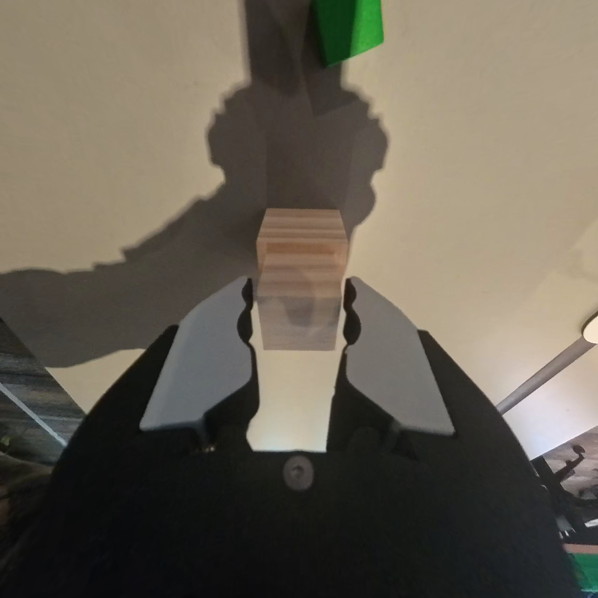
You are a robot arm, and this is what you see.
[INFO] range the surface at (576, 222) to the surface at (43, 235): 0.394 m
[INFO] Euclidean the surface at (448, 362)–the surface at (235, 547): 0.072 m
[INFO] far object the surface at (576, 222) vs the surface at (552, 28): the surface at (576, 222)
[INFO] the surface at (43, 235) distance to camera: 0.193 m
